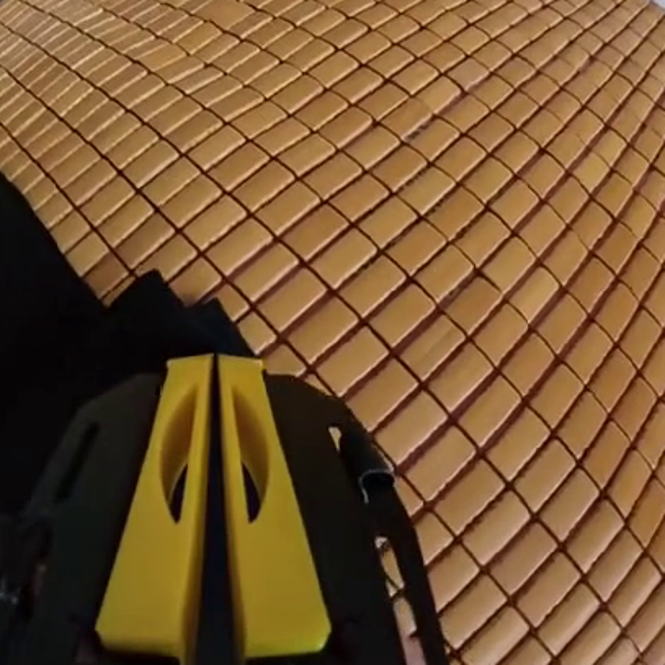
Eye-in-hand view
[request] In this image, which is closer: the spot at pixel x=241, y=169 or the spot at pixel x=557, y=610?
[reply] The spot at pixel x=557, y=610
[request] How much distance separates the camera from the spot at pixel x=492, y=531, in cm?
[reply] 28 cm
[request] Using depth, how far is the spot at pixel x=492, y=531 from the spot at pixel x=589, y=528, in cm?
[reply] 7 cm
[request] how far apart the spot at pixel x=116, y=337 and the spot at pixel x=468, y=61
Measure in cm.
[reply] 42 cm
